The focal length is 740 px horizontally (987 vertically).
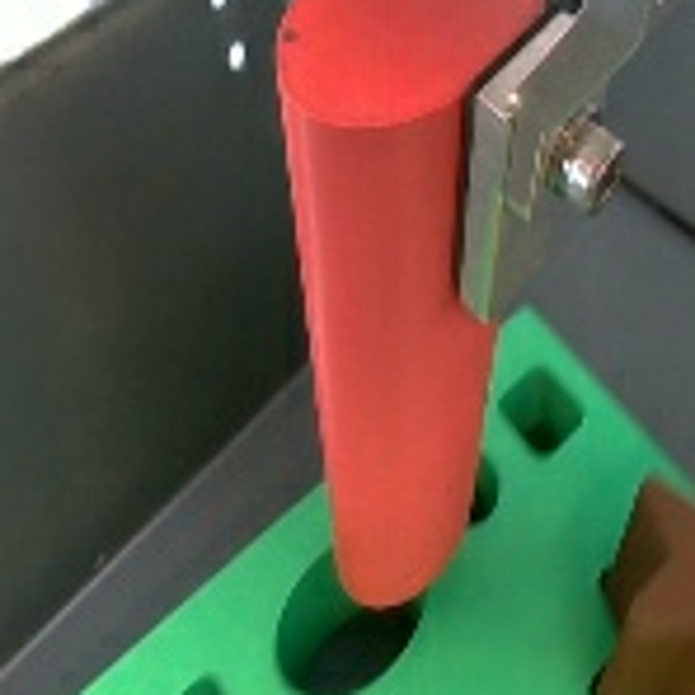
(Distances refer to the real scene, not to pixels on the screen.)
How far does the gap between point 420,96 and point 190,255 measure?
20.8 cm

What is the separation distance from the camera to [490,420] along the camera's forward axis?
27.7 cm

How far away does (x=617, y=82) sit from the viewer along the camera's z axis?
1.312ft

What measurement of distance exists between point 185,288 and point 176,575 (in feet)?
0.30

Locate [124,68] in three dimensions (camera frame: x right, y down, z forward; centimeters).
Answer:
(-8.0, -7.5, 26.5)

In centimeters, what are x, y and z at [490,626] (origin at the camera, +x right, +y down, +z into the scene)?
(4.7, 6.9, 23.9)

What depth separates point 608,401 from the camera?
277 mm

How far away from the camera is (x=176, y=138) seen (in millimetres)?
284

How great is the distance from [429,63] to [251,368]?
9.37 inches

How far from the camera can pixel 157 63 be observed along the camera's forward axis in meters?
0.27

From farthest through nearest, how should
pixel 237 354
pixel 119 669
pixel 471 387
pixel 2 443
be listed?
pixel 237 354, pixel 2 443, pixel 119 669, pixel 471 387

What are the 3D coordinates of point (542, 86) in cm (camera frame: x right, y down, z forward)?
(2.9, -2.9, 10.6)

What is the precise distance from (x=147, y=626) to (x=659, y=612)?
7.95 inches

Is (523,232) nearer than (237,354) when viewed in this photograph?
Yes

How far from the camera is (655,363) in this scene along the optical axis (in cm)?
34.4

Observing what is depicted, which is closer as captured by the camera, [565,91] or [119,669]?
[565,91]

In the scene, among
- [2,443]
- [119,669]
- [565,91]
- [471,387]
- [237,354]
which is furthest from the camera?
[237,354]

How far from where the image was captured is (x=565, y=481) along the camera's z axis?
26.2cm

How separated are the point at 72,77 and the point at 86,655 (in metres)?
0.17

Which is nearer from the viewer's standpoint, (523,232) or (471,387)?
(523,232)

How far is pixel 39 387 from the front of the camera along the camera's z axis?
278mm

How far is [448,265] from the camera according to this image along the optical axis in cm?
13.3

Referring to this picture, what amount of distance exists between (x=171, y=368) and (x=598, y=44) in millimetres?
237
